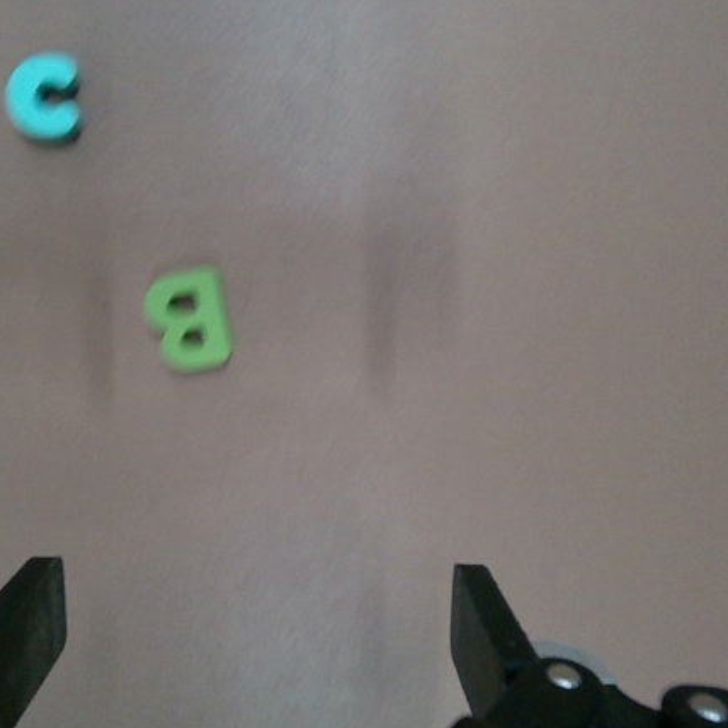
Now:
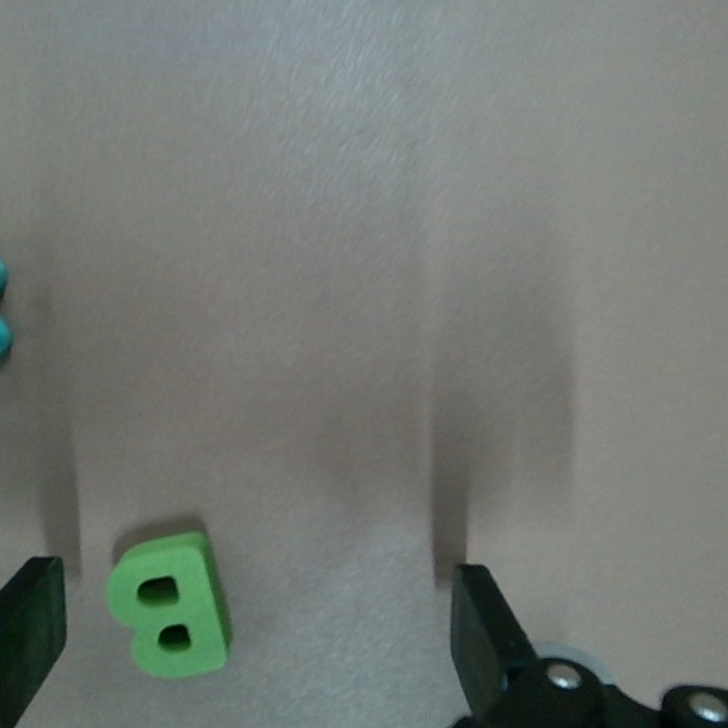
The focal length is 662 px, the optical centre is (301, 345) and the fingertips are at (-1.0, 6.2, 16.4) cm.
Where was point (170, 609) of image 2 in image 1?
[191, 318]
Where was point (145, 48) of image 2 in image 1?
out of view
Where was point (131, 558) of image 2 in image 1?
[165, 278]
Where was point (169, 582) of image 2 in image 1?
[190, 301]
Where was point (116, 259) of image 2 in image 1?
[162, 67]
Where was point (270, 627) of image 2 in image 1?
[260, 341]
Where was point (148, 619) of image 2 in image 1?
[174, 325]
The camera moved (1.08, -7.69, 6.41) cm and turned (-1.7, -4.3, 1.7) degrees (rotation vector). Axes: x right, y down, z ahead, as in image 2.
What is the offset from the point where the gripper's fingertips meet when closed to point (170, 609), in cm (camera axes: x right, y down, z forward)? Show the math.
Same point in image 1: (191, 318)
Lens distortion: small
Corrected for the turn = (191, 318) rotated by (1.7, 4.3, -1.7) degrees = (240, 301)
Disparity in y = 301 - 609 = -308 px
Pixels from centre = 301 - 345 = -44 px
Depth = (focal length × move down - pixels from centre × move ahead) / disparity = (662 × (-7.69) - (-44) × 6.41) / (-308) = (-5090.78 - (-282.04)) / (-308) = -4808.74 / (-308) = 15.6 cm
Right of the camera = (x - centre x) × depth / focal length = (170 - 301) × 15.6 / 662 = -3.1 cm
Down from the camera = (y - centre y) × depth / focal length = (609 - 345) × 15.6 / 662 = 6.2 cm
From the fingertips = (right, down, depth) - fingertips = (-3.1, 6.2, 15.6) - (-1.0, 6.2, 16.4) = (-2.1, 0.0, -0.8) cm
Would the fingertips close on that exact spot? maybe
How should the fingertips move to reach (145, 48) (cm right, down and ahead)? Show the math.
Same point in image 1: out of view, so can't triangulate
Depth ≈ 14.8 cm
Right of the camera = (x - centre x) × depth / focal length = (145 - 301) × 14.8 / 662 = -3.5 cm
Down from the camera = (y - centre y) × depth / focal length = (48 - 345) × 14.8 / 662 = -6.6 cm
From the fingertips = (right, down, depth) - fingertips = (-3.5, -6.6, 14.8) - (-1.0, 6.2, 16.4) = (-2.5, -12.8, -1.6) cm
Would the fingertips close on that exact spot? no
